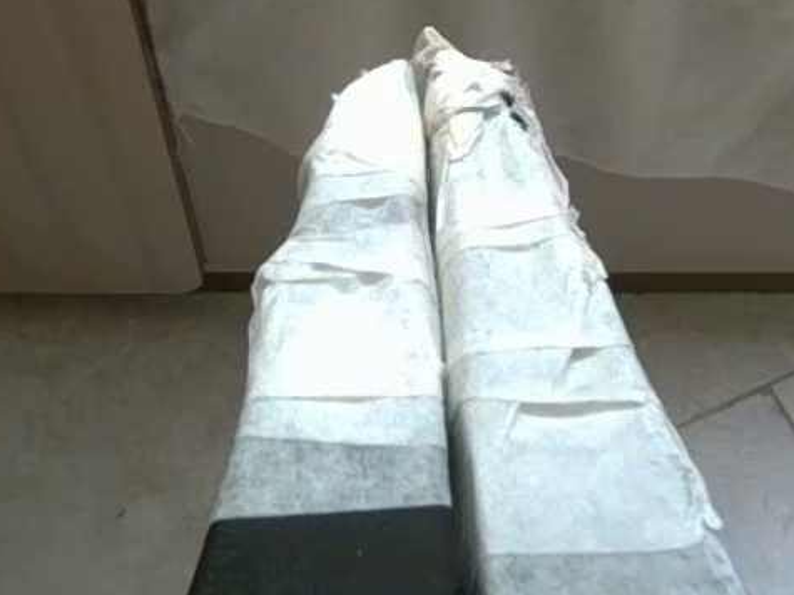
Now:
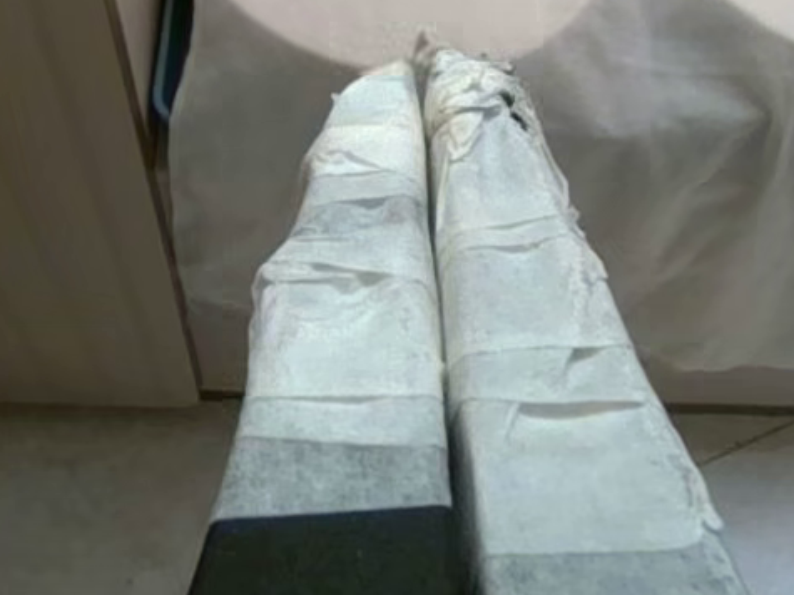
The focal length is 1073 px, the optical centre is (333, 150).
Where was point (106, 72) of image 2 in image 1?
out of view
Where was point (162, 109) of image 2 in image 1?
out of view
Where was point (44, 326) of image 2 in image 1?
out of view
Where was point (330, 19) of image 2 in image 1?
out of view
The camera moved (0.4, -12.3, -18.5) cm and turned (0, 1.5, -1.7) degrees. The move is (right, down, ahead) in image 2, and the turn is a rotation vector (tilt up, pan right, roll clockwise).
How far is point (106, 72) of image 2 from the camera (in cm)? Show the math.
Same point in image 1: out of view, so can't triangulate
Depth by eye ≈ 48.8 cm
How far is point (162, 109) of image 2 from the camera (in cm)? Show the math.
Same point in image 1: out of view, so can't triangulate
Depth by eye ≈ 56.0 cm
